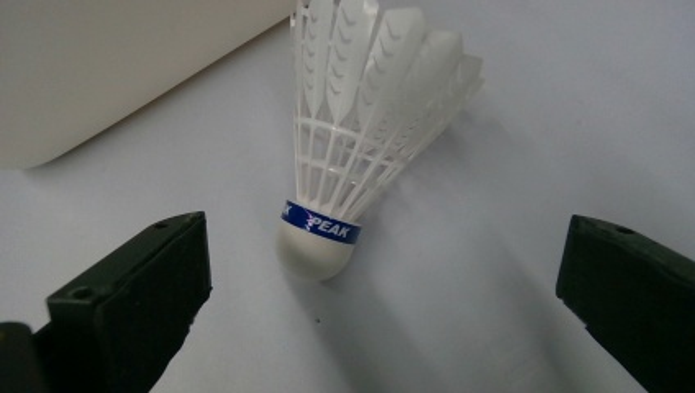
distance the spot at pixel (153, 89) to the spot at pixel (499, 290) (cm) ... 15.9
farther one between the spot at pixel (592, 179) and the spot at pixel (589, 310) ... spot at pixel (592, 179)
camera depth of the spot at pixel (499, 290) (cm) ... 11.3
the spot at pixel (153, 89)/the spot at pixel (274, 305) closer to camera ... spot at pixel (274, 305)
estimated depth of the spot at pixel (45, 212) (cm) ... 16.1
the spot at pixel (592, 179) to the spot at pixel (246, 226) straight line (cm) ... 12.5
